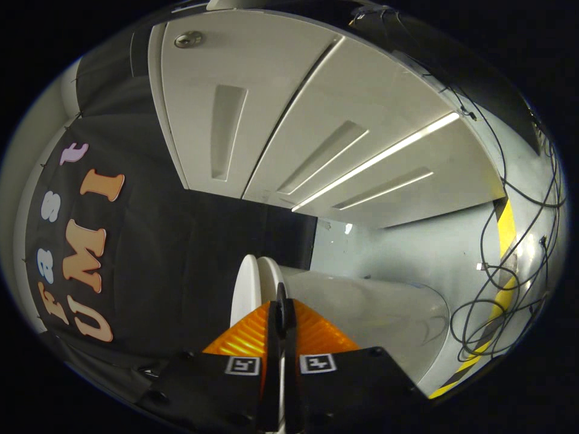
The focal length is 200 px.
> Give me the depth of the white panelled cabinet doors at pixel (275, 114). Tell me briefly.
5.3 inches from the camera.
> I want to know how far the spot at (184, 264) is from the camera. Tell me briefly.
The depth is 32.9 inches.
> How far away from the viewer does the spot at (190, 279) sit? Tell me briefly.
Somewhere near 33.0 inches.
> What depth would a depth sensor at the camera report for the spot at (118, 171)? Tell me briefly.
It's about 28.5 inches away.
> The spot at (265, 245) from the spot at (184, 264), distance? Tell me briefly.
Roughly 17.4 inches in a straight line.
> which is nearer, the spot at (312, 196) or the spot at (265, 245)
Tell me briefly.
the spot at (312, 196)
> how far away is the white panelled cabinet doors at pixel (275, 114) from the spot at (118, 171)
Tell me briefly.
I'd say 42.6 inches.
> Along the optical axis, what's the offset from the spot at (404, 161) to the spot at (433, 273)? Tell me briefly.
7.1 inches, approximately.
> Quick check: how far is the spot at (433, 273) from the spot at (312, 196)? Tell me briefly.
I get 13.6 inches.
